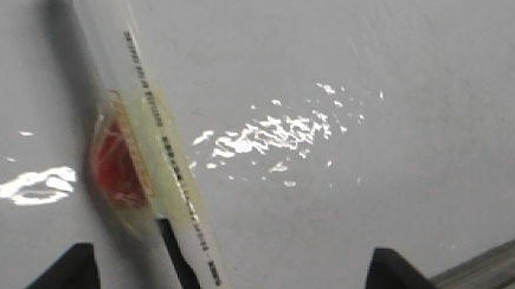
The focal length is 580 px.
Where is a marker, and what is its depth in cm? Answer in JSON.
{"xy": [139, 165], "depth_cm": 17.7}
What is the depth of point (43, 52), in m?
0.18
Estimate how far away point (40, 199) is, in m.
0.18
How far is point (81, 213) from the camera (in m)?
0.19
